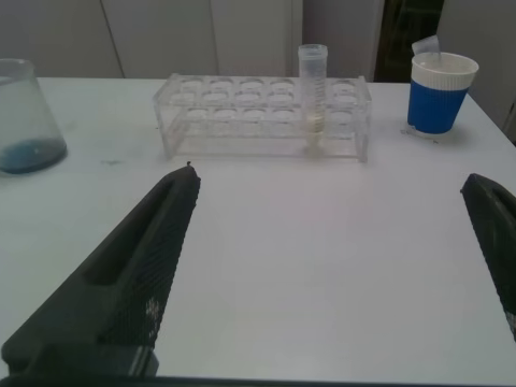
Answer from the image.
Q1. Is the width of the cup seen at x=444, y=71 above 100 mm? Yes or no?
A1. no

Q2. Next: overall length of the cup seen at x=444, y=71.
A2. 101 mm

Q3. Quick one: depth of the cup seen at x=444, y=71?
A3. 433 mm

